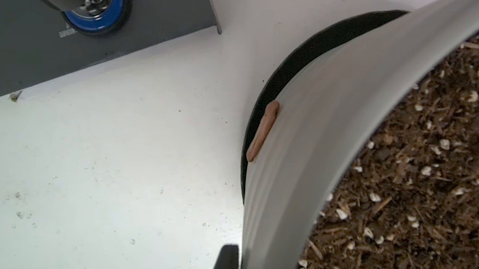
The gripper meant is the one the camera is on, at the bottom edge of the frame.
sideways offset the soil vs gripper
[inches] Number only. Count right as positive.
5.0
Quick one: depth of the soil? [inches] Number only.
6.6
